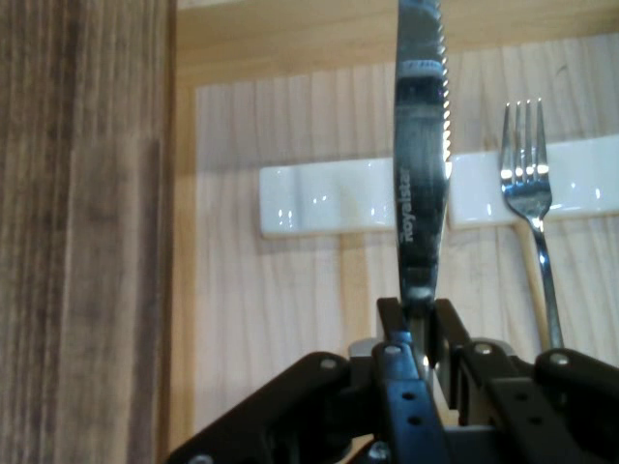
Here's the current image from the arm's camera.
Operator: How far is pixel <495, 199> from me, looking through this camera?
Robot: Its depth is about 35.1 cm.
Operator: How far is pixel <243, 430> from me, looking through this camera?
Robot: Its depth is about 11.0 cm.
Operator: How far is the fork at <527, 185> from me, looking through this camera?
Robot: Its depth is about 34.4 cm.
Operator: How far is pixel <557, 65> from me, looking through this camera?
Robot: Its depth is about 37.8 cm.
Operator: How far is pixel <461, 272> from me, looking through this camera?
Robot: Its depth is about 36.1 cm.
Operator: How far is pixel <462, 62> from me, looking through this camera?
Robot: Its depth is about 39.0 cm.
